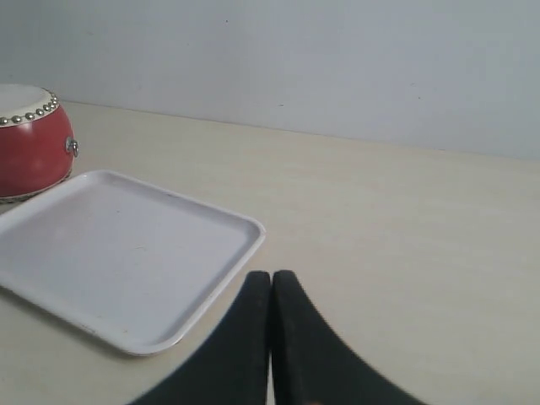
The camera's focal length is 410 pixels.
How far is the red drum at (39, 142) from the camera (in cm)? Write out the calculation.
True span ≈ 12.4 cm
Endpoints: (39, 88), (39, 191)
Span in the image = 191 − 88 = 103 px
Depth = focal length × true span / span in the image = 410 × 12.4 / 103 = 49.4 cm
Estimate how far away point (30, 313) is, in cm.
34.2
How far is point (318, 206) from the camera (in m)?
0.497
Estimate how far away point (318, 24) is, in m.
0.603
